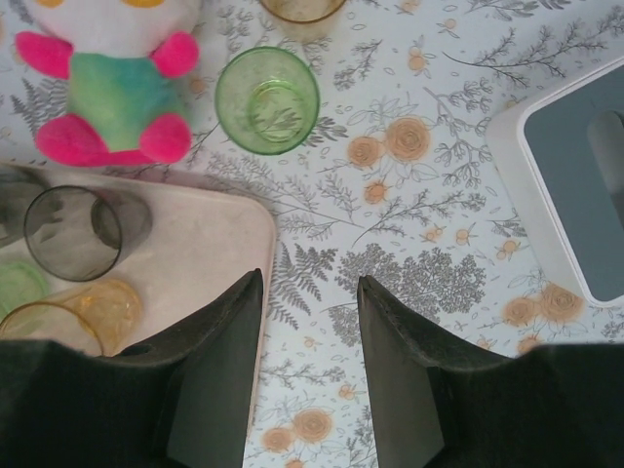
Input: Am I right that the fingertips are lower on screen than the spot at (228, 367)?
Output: No
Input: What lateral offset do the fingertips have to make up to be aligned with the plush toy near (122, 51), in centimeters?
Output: Left by 13.6 centimeters
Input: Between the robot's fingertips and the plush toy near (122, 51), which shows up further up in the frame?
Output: The plush toy near (122, 51)
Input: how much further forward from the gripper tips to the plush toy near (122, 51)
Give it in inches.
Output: 7.5 inches
